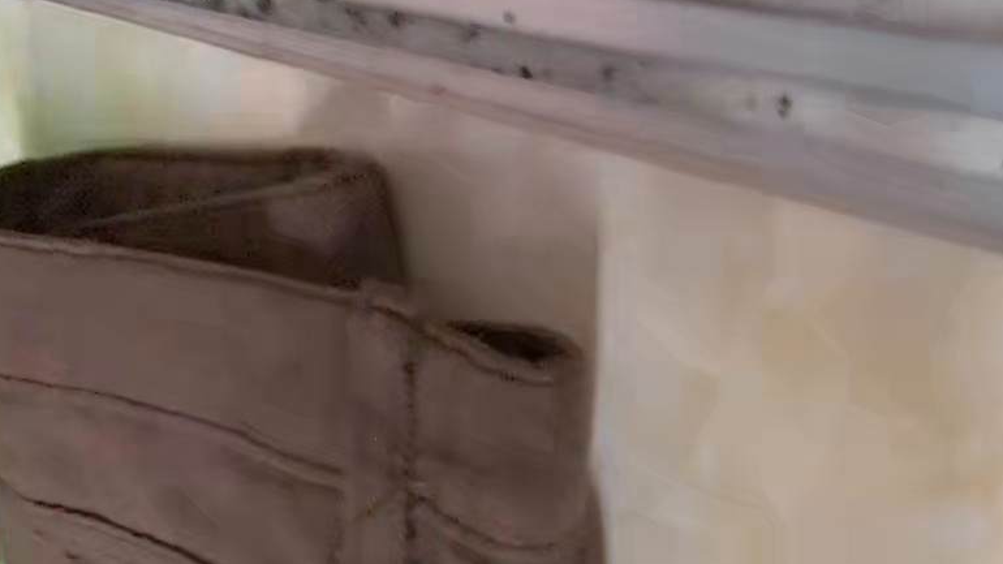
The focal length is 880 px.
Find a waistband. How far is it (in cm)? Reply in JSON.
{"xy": [189, 285], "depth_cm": 17.6}
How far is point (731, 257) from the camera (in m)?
0.146
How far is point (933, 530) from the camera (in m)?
0.135
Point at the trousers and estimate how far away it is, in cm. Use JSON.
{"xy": [293, 513], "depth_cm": 17.7}
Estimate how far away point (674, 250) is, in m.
0.152
